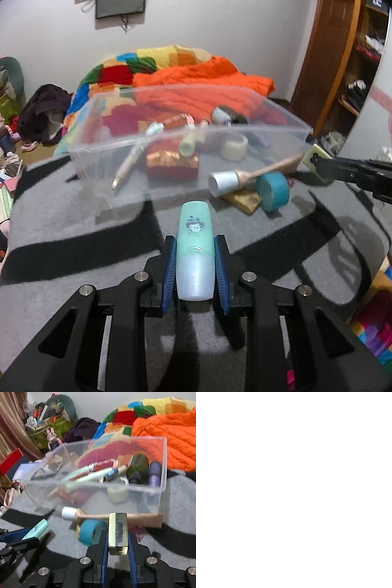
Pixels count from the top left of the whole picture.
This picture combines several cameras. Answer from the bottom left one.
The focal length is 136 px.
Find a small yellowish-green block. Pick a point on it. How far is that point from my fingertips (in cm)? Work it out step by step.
Where the fingertips would meet: at (116, 538), depth: about 12.9 cm
Small yellowish-green block: at (118, 534), depth: about 11.2 cm
Ahead = object depth - fingertip depth = 11.2 - 12.9 = -1.7 cm
Right of the fingertips: about 0.1 cm
Down from the fingertips: about -0.9 cm
Straight-line distance = sqrt(ahead^2 + right^2 + down^2) = sqrt((-1.7)^2 + 0.1^2 + (-0.9)^2) = 1.9 cm
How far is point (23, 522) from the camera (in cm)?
24.0
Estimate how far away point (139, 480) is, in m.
0.221
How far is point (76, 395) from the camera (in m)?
1.362
